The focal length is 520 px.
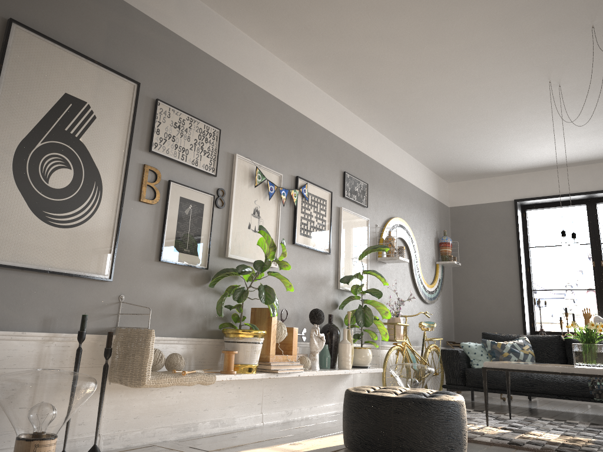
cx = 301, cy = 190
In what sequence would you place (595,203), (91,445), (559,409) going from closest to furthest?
(91,445), (559,409), (595,203)

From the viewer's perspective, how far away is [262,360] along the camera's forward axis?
3.64m

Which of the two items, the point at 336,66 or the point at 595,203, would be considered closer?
the point at 336,66

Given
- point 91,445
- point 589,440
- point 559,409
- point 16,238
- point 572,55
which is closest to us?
point 16,238

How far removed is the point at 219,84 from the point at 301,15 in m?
0.82

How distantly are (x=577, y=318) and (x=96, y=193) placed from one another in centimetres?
3689

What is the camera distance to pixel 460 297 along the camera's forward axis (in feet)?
24.3

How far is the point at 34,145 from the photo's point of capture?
2667mm

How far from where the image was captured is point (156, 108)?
132 inches

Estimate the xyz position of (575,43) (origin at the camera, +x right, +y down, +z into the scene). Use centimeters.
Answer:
(219, -118, 418)

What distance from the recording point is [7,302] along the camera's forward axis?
8.16 ft

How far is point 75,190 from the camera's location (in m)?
2.82

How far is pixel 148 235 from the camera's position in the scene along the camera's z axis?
10.5 ft

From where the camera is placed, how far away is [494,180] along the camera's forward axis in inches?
297

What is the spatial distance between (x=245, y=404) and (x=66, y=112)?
2326 mm

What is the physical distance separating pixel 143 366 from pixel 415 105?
3796mm

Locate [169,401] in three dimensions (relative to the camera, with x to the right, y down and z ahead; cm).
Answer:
(-81, 129, 319)

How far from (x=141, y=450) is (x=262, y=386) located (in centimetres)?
122

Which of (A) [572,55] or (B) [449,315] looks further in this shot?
(B) [449,315]

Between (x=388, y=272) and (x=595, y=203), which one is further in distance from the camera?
(x=595, y=203)

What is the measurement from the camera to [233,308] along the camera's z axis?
3.44 meters

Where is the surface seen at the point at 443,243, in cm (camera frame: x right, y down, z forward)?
(195, 73, 715)

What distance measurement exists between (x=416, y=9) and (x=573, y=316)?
190 inches
